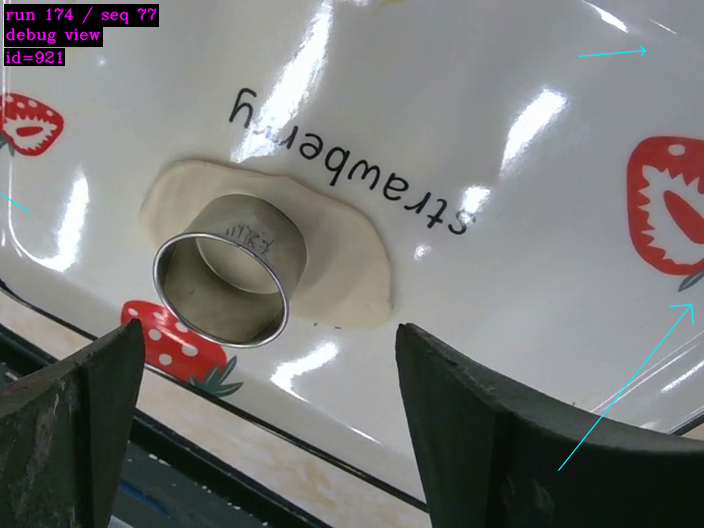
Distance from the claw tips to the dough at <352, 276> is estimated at 8 cm.
